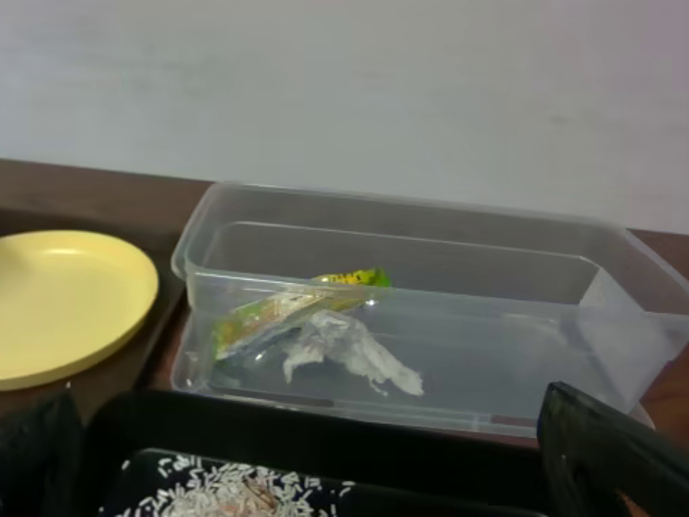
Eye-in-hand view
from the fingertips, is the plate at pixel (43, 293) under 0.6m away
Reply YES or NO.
YES
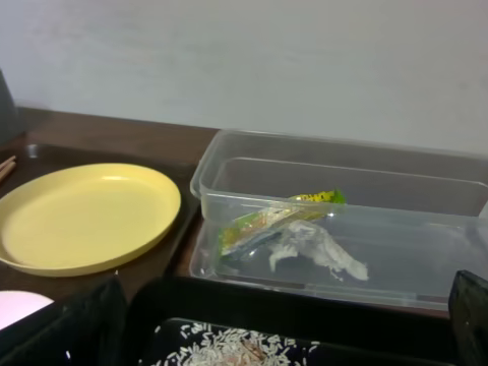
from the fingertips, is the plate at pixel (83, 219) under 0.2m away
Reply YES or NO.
NO
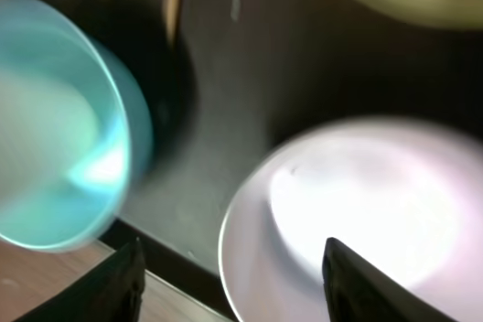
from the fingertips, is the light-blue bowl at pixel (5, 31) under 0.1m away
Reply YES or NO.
NO
